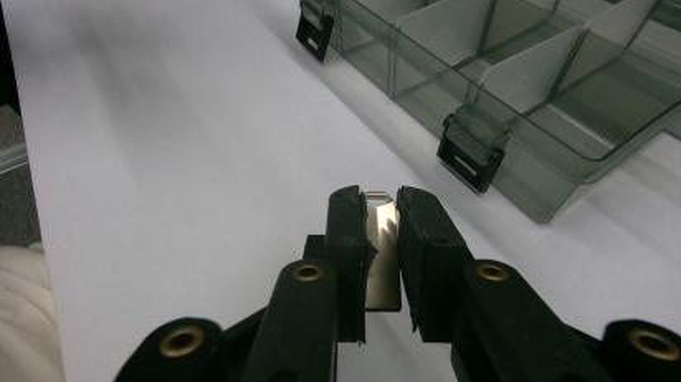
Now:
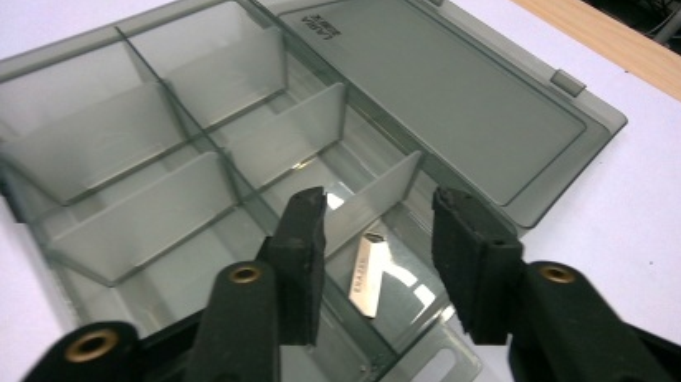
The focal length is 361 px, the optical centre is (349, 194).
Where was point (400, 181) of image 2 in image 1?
[638, 17]
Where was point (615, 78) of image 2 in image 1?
out of view
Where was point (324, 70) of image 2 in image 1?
out of view
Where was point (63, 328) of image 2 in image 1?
[362, 121]
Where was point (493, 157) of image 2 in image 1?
out of view
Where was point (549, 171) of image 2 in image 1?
out of view
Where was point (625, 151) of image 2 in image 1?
out of view
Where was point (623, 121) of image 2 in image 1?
out of view
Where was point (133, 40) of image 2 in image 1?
out of view
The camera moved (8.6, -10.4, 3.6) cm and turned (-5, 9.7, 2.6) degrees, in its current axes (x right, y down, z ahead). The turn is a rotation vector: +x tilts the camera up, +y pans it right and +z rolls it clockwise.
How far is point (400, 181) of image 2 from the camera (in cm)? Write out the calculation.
Match in image 1: (638, 17)
Lens distortion: small
With the camera's turn undone = (638, 17) rotated by (5, -9.7, -2.6) degrees = (551, -13)
Parallax in y = -13 - 181 = -194 px
Pixels from centre = -13 - 194 = -207 px
Depth = (focal length × move down - pixels from centre × move ahead) / parallax = (361 × (-10.4) - (-207) × 3.6) / (-194) = (-3754.4 - (-745.2)) / (-194) = -3009.2 / (-194) = 15.5 cm
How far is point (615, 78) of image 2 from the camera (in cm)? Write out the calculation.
Match in image 1: out of view, so can't triangulate
Depth ≈ 24.7 cm
